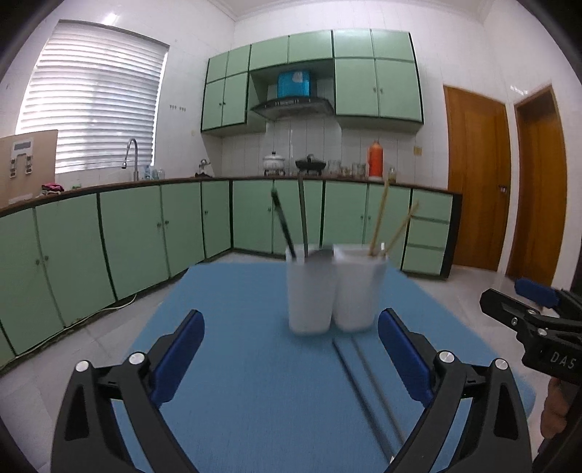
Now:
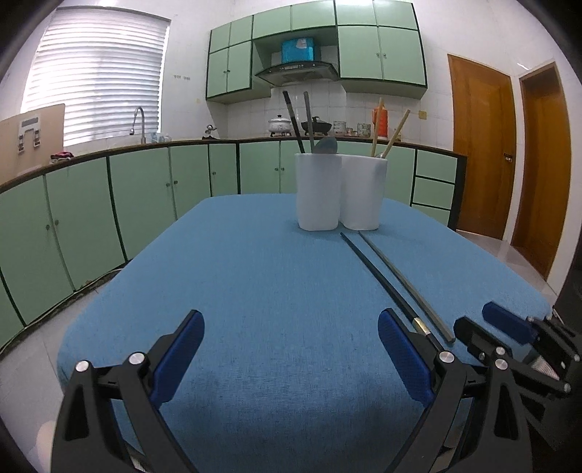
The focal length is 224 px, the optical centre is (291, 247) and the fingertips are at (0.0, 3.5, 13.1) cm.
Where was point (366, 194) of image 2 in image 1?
[363, 296]
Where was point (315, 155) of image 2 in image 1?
[308, 263]
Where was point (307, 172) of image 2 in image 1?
[299, 280]
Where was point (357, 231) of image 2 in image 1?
[350, 334]
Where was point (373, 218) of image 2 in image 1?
[369, 317]
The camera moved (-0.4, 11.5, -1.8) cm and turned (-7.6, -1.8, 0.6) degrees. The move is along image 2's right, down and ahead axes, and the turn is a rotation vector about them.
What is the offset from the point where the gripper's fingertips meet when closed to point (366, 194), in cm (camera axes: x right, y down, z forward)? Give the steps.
Match in image 1: (363, 296)
Lens distortion: too large to triangulate
Depth ~ 32.8 cm
Right of the camera ~ 11.8 cm
Down from the camera ~ -8.3 cm
Offset = (right, down, depth) - fingertips = (11.8, -8.3, 32.8) - (0.0, 3.5, 13.1) = (11.8, -11.8, 19.7) cm
If I closed now, would that point be between the fingertips? no
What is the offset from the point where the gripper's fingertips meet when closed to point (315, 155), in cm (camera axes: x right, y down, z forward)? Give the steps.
Match in image 1: (308, 263)
Lens distortion: too large to triangulate
Depth ~ 29.8 cm
Right of the camera ~ 3.4 cm
Down from the camera ~ -13.2 cm
Offset = (right, down, depth) - fingertips = (3.4, -13.2, 29.8) - (0.0, 3.5, 13.1) = (3.4, -16.7, 16.7) cm
If I closed now, would that point be between the fingertips? no
